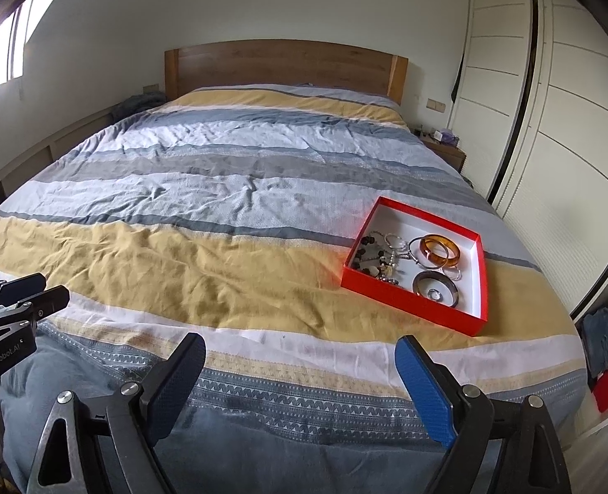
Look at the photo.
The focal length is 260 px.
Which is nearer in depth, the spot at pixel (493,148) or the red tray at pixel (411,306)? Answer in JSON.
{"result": "red tray at pixel (411,306)"}
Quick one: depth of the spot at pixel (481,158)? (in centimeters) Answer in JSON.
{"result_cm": 137.4}
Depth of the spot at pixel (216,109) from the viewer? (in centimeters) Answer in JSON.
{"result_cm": 119.6}
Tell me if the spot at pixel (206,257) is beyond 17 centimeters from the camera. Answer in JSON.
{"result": true}
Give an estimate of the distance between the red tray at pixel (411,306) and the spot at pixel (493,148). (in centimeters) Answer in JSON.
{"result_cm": 160.6}
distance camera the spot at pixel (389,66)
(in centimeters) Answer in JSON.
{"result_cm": 148.6}
